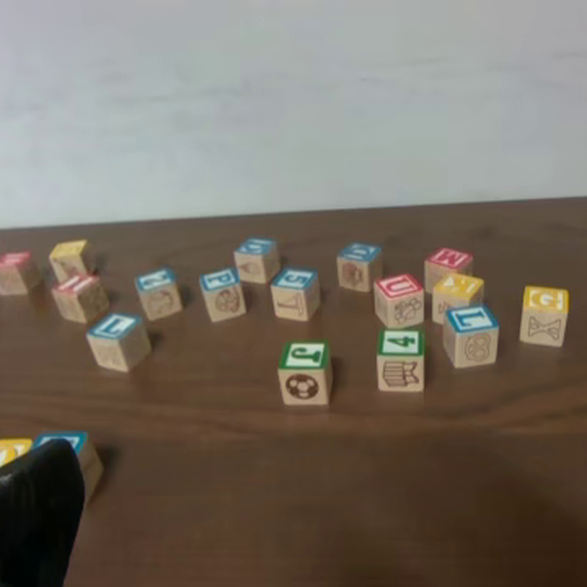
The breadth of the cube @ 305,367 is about 3.3 cm.
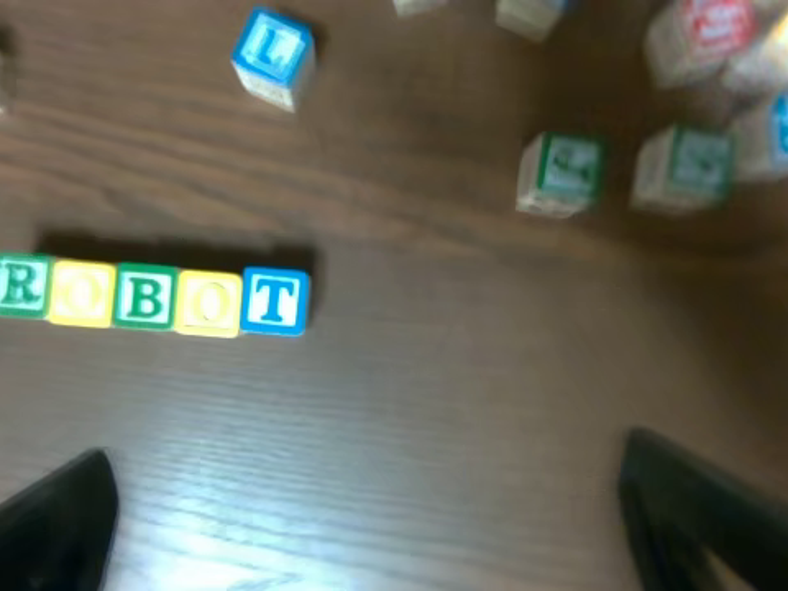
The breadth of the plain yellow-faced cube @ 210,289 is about 2.9 cm.
